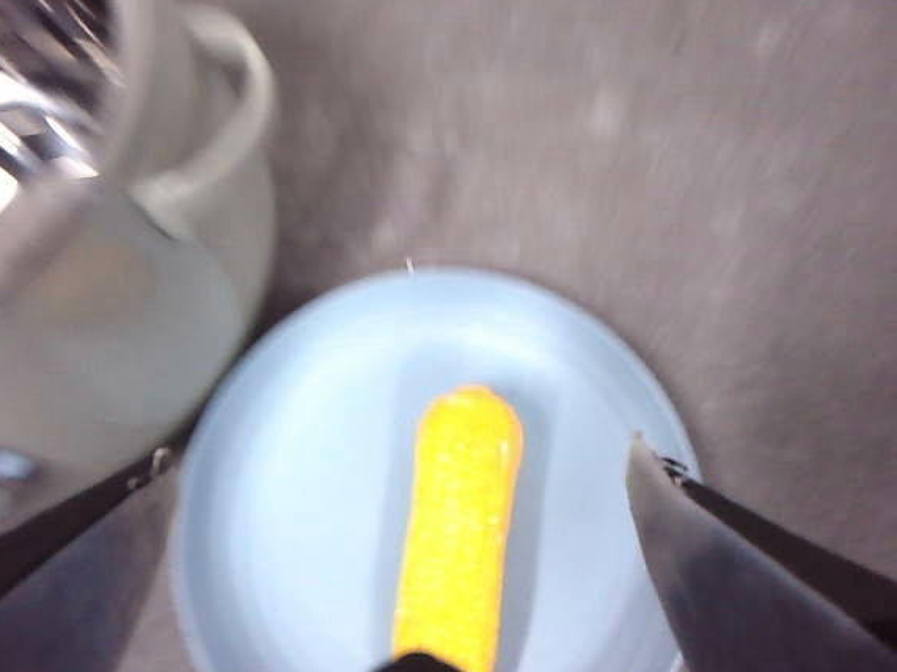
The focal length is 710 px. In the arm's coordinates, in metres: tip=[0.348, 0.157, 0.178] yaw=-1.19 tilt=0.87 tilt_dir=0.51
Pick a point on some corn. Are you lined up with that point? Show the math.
Corn: at (468, 441)
Where the gripper would land, going straight down: (455, 580)
Error right in the image ≈ 0.006 m
Error up in the image ≈ 0.045 m
Image right, in the arm's axes = (cos(yaw), sin(yaw)) = (cos(-1.19), sin(-1.19)) = (0.372, -0.928)
Image up, in the arm's axes = (-sin(yaw), cos(yaw)) = (0.928, 0.372)
Move = error right × image right + error up × image up = 0.006 × (0.372, -0.928) + 0.045 × (0.928, 0.372) = (0.044, 0.011) m
Target = tip + move = (0.348, 0.157) + (0.044, 0.011) = (0.392, 0.168) m
Length of the move = √(0.044² + 0.011²) = 0.045 m
Lined up (within 0.02 m)? 0.045 ≥ 0.02, so no
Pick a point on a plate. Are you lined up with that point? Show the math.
Plate: at (297, 460)
Where the gripper would land, going straight down: (455, 580)
Error right in the image ≈ -0.068 m
Error up in the image ≈ 0.053 m
Image right, in the arm's axes = (cos(yaw), sin(yaw)) = (cos(-1.19), sin(-1.19)) = (0.372, -0.928)
Image up, in the arm's axes = (-sin(yaw), cos(yaw)) = (0.928, 0.372)
Move = error right × image right + error up × image up = -0.068 × (0.372, -0.928) + 0.053 × (0.928, 0.372) = (0.024, 0.083) m
Target = tip + move = (0.348, 0.157) + (0.024, 0.083) = (0.372, 0.240) m
Length of the move = √(0.024² + 0.083²) = 0.086 m
Lined up (within 0.02 m)? 0.086 ≥ 0.02, so no
